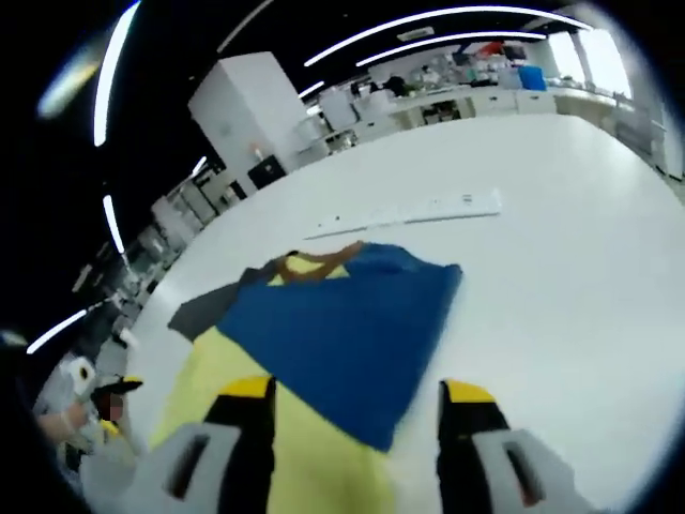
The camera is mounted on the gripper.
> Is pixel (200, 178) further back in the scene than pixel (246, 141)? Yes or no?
yes
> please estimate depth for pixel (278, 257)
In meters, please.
0.35 m
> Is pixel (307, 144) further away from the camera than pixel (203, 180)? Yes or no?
no
